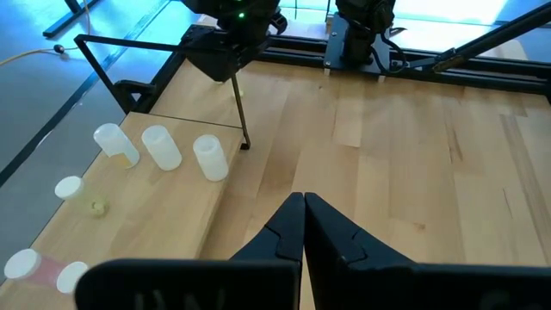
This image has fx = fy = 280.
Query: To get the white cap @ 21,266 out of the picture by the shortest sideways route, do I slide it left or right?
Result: Left
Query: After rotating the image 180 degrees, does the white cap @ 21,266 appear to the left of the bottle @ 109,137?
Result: No
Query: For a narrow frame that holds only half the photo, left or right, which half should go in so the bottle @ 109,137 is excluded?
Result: Right
